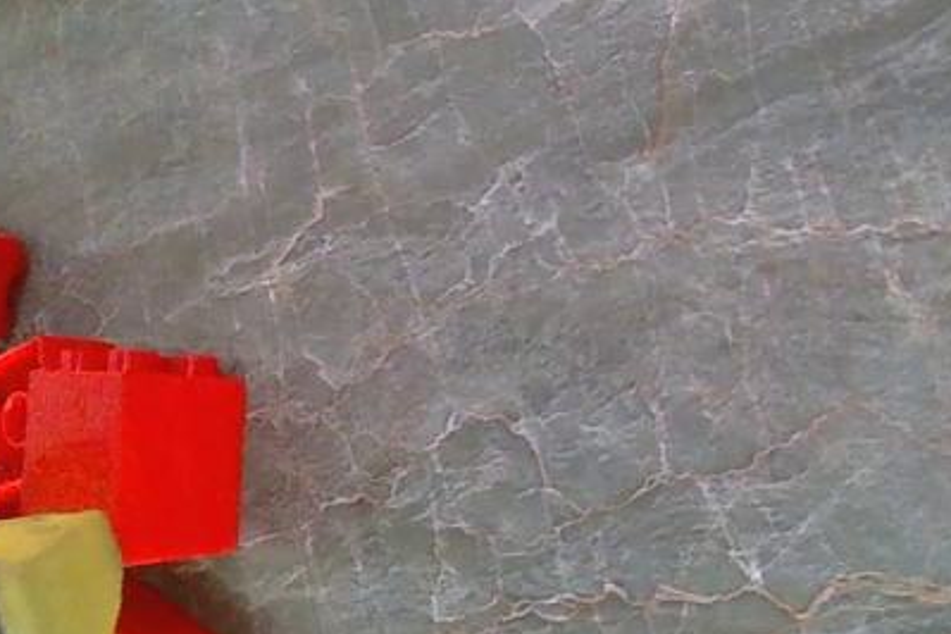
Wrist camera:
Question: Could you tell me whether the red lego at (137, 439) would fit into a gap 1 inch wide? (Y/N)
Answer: N

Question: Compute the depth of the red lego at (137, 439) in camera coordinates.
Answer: 183 millimeters

